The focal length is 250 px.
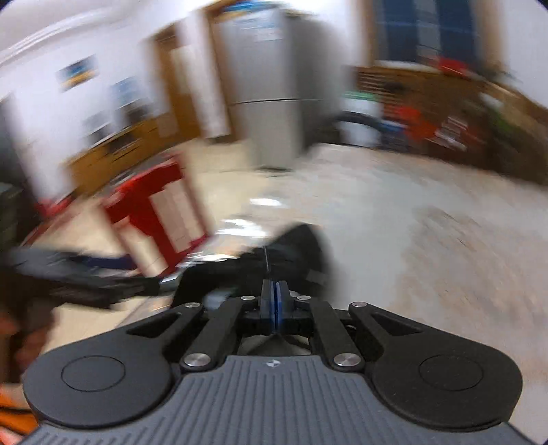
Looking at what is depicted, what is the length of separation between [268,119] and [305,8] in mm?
1189

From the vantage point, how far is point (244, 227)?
0.444 metres

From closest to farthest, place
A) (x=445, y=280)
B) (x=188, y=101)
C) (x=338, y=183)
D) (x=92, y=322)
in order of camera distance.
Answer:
1. (x=445, y=280)
2. (x=338, y=183)
3. (x=92, y=322)
4. (x=188, y=101)

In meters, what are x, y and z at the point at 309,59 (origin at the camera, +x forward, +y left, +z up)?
(1.863, -0.294, 1.417)

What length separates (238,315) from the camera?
0.275 feet

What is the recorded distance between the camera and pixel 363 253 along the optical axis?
34.9 centimetres

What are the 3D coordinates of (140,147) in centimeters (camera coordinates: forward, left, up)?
(338.4, 205.0, 116.3)

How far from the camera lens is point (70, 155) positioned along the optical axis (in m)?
2.611

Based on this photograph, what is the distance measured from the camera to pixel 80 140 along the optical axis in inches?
105.68

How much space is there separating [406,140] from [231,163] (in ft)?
6.116

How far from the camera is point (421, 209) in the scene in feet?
1.321

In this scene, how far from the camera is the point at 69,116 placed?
2.430m

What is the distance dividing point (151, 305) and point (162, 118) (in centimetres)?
404.8

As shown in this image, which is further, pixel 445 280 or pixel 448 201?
pixel 448 201

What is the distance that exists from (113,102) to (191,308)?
4.131 meters

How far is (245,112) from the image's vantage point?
6.783 ft

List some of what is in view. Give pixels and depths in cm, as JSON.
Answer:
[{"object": "shoe", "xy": [295, 246], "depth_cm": 30.9}]

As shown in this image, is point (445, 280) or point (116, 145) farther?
point (116, 145)
